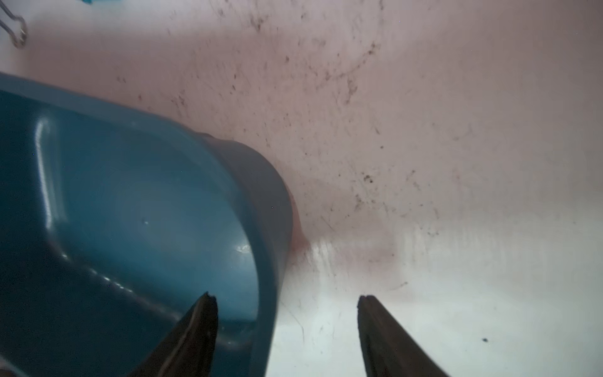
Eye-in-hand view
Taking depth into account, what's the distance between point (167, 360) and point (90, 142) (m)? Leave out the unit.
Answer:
0.157
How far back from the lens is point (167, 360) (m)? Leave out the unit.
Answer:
0.061
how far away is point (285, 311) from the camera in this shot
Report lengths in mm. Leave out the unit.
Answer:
141
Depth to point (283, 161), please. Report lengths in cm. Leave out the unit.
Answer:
12.2
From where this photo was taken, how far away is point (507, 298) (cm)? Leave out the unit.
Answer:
10.5
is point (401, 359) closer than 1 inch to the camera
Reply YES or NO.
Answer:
NO
